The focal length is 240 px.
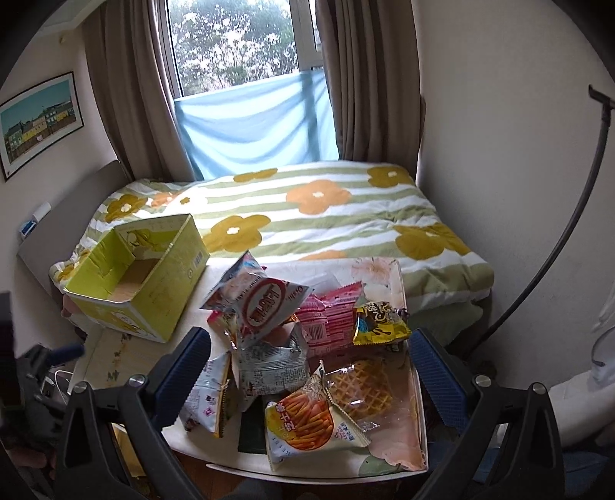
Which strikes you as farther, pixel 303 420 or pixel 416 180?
pixel 416 180

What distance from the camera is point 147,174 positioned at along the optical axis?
1.384 m

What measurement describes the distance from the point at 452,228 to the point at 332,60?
3.602ft

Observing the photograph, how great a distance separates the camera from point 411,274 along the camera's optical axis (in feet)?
1.920

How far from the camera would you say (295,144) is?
1.452 meters

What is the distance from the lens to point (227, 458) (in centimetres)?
21.9

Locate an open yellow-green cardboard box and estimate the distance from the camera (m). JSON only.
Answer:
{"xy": [154, 277], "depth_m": 0.329}

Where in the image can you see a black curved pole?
(577, 215)

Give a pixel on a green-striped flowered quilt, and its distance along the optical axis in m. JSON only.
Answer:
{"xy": [327, 215], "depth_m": 0.916}

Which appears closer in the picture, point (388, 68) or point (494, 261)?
point (494, 261)

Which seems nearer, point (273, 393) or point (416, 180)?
point (273, 393)

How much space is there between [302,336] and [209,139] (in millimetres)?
1603

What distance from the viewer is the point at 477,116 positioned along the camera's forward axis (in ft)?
1.914

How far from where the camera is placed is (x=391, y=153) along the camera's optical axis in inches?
50.91

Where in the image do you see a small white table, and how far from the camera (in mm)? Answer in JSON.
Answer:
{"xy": [127, 357], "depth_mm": 342}

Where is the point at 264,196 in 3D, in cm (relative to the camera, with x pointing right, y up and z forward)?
(-20.3, 31.8, 107.8)

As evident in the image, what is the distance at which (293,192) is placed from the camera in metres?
1.069

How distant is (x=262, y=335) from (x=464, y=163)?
102.3 centimetres

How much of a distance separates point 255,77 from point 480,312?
67.73 inches

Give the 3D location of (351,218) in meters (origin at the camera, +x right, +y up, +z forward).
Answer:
(0.170, 0.172, 0.883)

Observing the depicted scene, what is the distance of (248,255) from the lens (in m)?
0.336
